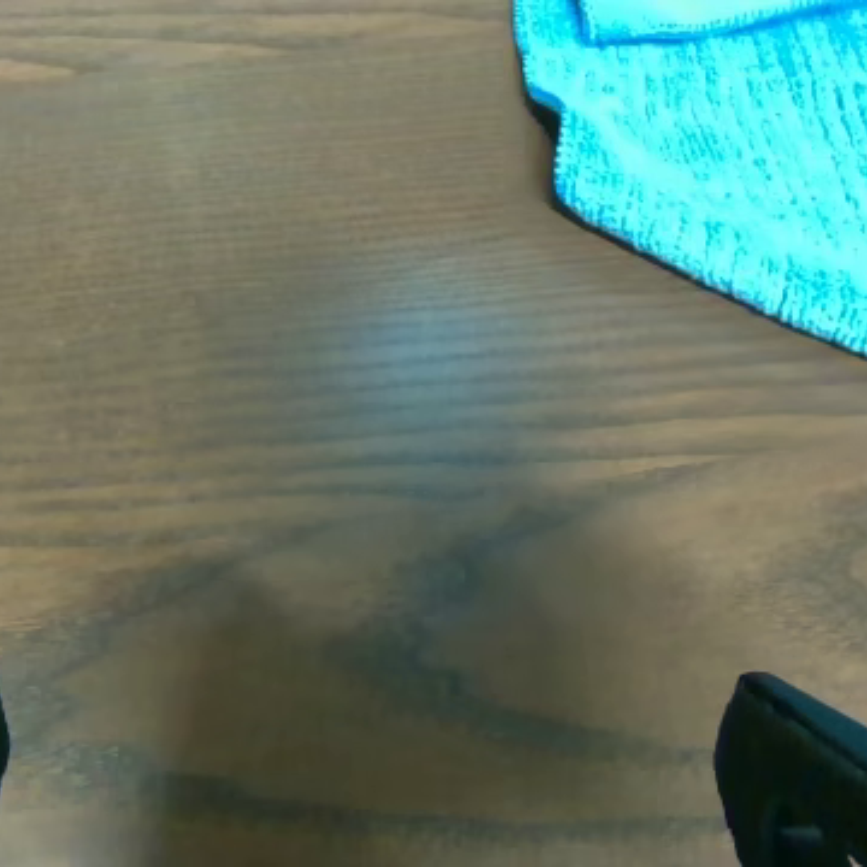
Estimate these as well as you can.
- the cloth at (848, 157) left or right of hand: right
- Vertical end effector aim correction toward the cloth at (848, 157) (wrist cam): up
- the cloth at (848, 157) approach-axis distance ahead of gripper: 203 mm
